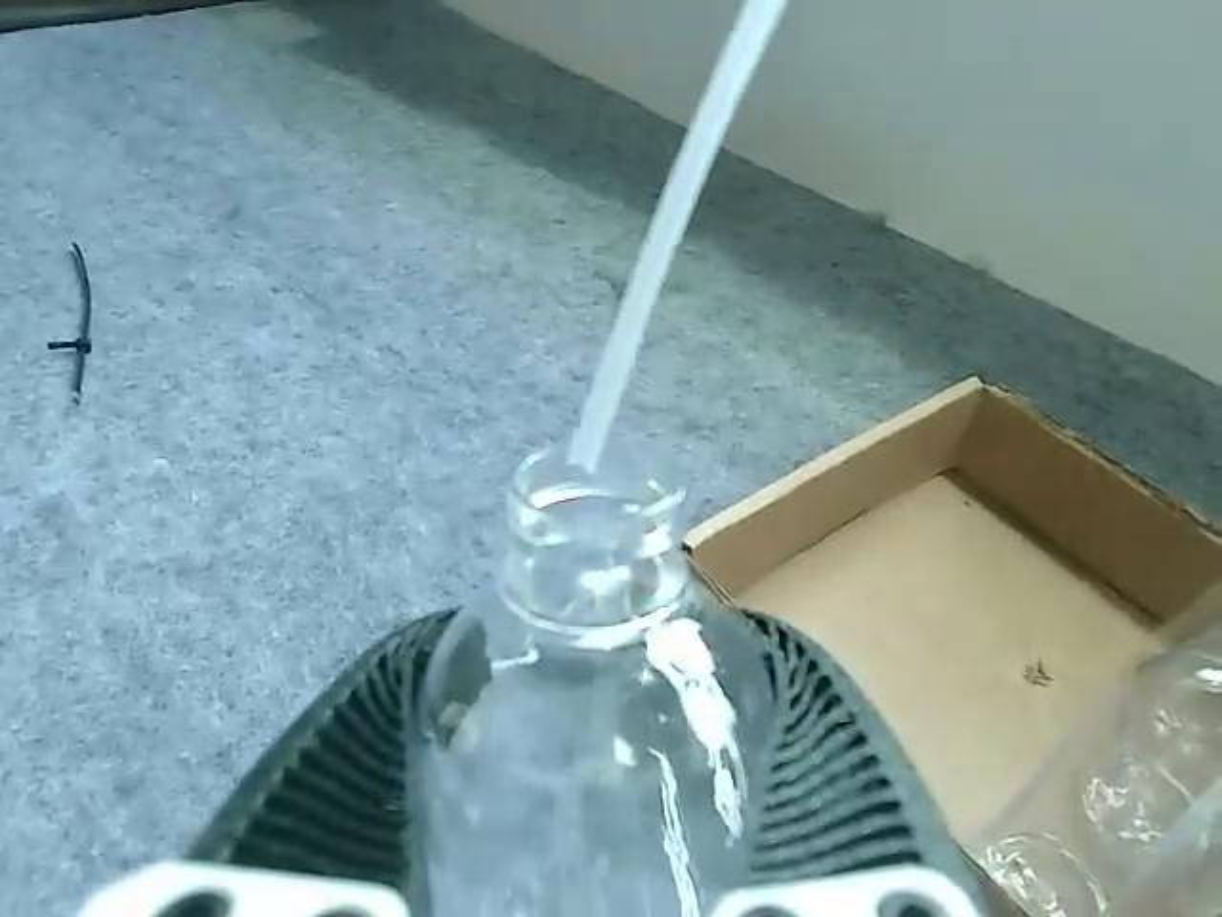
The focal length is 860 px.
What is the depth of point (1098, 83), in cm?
39.4
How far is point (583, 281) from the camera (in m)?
0.408
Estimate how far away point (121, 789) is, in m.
0.213
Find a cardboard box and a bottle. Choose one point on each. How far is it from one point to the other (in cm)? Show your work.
Cardboard box: at (978, 562), depth: about 30.4 cm
Bottle: at (592, 702), depth: about 10.3 cm
Difference across the image: about 12.6 cm
Depth difference = 30.4 - 10.3 = 20.1 cm
Straight-line distance = sqrt(difference across the image^2 + depth difference^2) = sqrt(12.6^2 + 20.1^2) = 23.7 cm
